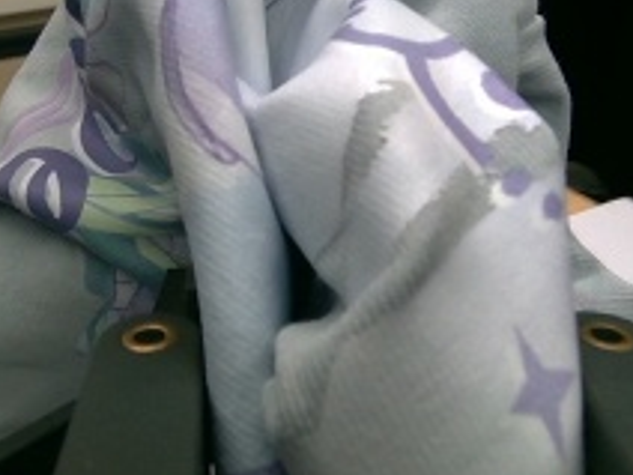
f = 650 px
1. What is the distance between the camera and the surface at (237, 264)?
3.0 inches
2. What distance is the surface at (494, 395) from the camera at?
2.6 inches
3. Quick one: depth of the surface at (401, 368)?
2.6 inches
